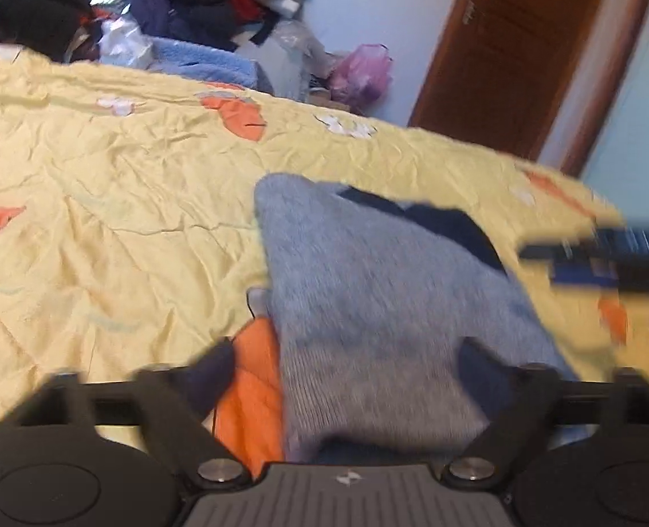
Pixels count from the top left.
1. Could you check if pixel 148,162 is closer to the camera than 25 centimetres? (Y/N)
N
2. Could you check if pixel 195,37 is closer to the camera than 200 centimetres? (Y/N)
Y
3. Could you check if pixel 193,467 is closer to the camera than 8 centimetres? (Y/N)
Y
